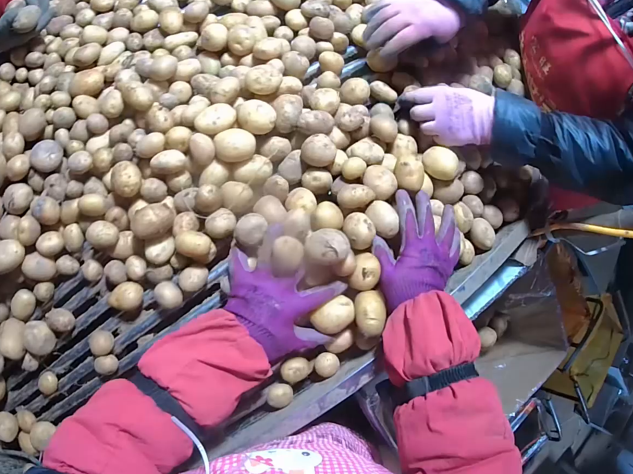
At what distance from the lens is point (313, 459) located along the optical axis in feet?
0.791

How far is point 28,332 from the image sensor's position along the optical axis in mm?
345

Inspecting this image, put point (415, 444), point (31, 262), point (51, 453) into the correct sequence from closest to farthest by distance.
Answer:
1. point (51, 453)
2. point (415, 444)
3. point (31, 262)

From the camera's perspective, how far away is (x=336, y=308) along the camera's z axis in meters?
0.403

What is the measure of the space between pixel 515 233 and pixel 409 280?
0.754 feet

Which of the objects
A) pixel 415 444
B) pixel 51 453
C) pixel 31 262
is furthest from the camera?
pixel 31 262

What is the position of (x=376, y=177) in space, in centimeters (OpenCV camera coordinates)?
(7.9, -7.7, 42.5)

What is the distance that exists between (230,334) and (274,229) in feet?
0.436

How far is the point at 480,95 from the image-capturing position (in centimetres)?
39.8

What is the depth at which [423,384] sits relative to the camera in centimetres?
32.9

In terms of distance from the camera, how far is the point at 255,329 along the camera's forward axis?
36.7 cm

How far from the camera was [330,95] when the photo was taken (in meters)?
0.436

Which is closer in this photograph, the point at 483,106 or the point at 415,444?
the point at 415,444

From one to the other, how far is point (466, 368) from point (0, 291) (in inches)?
26.12

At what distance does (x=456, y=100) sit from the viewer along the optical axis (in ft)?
1.318

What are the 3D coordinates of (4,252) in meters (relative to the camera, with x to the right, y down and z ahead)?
(-0.413, 0.010, 0.306)

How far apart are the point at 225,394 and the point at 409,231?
286mm

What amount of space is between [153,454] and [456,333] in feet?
1.110

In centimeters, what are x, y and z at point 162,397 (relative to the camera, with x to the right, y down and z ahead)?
(-14.9, 16.0, 28.1)

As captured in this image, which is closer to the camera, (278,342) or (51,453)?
(51,453)

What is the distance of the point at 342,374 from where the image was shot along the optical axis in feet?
1.371

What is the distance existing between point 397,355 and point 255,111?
1.108ft

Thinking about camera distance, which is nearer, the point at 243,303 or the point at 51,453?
the point at 51,453
